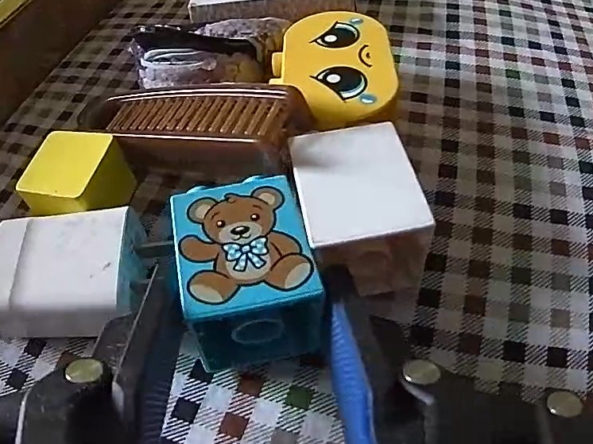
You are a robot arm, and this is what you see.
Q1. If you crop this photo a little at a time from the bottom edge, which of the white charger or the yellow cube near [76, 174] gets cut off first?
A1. The white charger.

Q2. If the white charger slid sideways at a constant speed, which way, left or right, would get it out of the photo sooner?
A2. Left.

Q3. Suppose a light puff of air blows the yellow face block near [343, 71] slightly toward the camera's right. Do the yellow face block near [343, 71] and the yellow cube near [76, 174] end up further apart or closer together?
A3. Further apart.

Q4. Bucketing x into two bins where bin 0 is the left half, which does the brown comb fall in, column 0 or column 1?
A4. Column 0.

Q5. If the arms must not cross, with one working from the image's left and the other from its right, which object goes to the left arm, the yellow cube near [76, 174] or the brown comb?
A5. The yellow cube.

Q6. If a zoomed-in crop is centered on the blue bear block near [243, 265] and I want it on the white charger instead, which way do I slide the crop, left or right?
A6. Left.

